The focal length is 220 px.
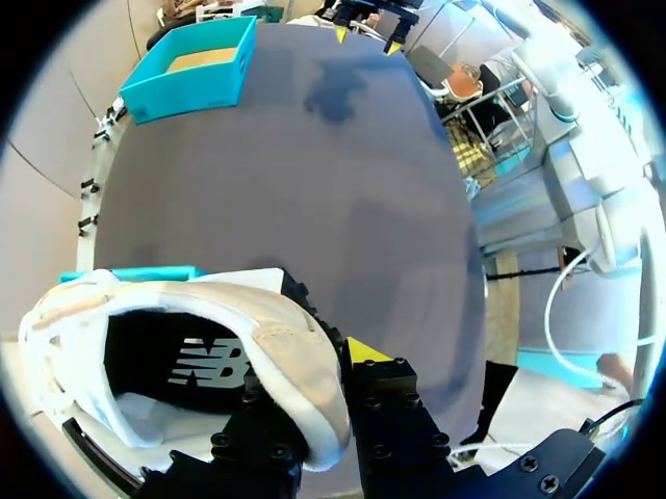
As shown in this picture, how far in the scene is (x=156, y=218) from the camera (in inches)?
12.86

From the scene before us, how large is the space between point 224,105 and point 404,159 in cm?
47.2

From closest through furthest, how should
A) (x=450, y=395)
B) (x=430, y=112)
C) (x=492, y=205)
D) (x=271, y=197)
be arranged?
(x=271, y=197) → (x=450, y=395) → (x=430, y=112) → (x=492, y=205)

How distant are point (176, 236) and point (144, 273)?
16.4cm

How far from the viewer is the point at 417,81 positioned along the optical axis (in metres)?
0.627

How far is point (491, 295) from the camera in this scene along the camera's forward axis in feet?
5.004

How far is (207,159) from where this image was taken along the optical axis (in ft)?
1.225

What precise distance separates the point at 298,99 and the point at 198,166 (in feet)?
0.990

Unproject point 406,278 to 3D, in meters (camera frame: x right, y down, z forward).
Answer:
(0.158, 0.050, 0.444)

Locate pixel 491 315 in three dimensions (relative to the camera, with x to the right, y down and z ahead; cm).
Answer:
(140.2, 53.3, 149.8)

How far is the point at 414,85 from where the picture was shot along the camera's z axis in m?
0.611

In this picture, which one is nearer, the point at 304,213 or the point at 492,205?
the point at 304,213

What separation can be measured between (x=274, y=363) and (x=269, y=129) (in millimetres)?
489

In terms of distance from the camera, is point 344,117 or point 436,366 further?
point 344,117

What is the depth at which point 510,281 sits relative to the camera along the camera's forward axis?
1653mm

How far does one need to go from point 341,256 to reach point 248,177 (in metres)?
0.240

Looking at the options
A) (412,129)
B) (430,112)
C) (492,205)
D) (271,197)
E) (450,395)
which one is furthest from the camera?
(492,205)

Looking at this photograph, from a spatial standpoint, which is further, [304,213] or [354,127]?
[354,127]

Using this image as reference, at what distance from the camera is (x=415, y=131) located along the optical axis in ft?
1.780

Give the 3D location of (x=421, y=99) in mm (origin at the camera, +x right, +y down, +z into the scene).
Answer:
(328, -562, 600)

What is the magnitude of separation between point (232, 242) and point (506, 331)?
235.0 cm

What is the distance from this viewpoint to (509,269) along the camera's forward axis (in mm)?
1592

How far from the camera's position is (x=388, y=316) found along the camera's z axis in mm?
419
